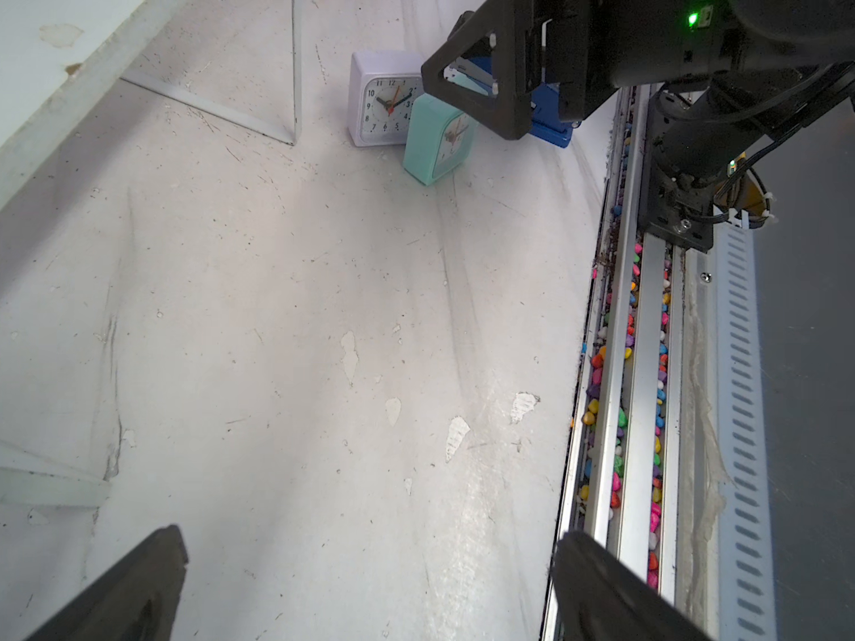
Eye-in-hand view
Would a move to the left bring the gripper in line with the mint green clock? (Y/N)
N
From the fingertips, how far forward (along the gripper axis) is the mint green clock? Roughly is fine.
approx. 0.27 m
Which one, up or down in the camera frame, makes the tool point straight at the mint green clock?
up
